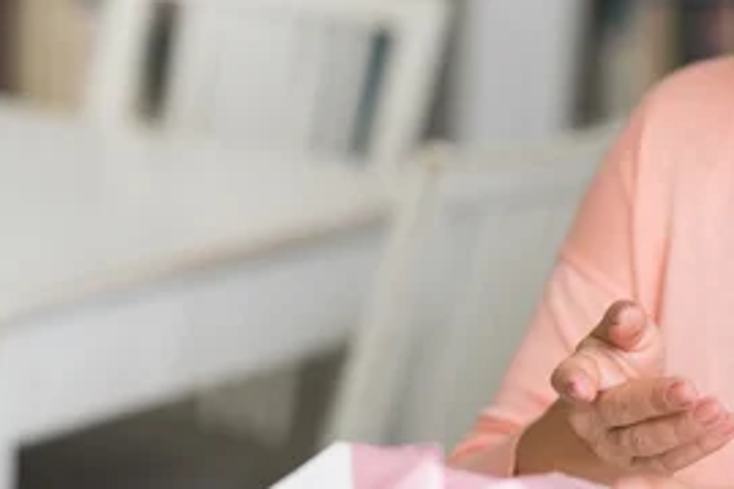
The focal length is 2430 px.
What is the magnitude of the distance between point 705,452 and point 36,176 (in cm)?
140

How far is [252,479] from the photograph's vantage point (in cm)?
257

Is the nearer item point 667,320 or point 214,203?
point 667,320

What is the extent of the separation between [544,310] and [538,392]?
0.21ft

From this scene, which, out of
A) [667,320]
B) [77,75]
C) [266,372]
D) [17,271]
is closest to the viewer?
[667,320]

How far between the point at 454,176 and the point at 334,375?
97cm

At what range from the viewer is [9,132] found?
274cm

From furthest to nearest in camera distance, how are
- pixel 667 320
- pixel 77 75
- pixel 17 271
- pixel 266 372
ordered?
pixel 77 75, pixel 266 372, pixel 17 271, pixel 667 320

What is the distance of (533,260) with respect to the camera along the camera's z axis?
1.99 metres

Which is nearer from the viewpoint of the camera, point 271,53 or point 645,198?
point 645,198

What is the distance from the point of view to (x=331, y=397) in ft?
9.17

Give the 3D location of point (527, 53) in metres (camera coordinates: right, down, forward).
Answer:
(0.24, -0.29, 3.69)

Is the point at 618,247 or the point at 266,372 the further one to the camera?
the point at 266,372

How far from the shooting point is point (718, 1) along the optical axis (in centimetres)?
379

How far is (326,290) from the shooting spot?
7.92 feet

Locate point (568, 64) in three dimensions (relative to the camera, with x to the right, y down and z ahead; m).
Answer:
(0.31, -0.28, 3.76)

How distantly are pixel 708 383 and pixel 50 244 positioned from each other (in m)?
0.86

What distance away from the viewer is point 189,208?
2.40 metres

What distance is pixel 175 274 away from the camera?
223 centimetres

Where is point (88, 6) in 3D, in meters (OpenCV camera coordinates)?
(-0.41, -0.35, 3.54)

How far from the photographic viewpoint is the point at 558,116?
3742 millimetres

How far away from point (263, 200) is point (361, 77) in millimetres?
494

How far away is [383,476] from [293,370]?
1.78 m
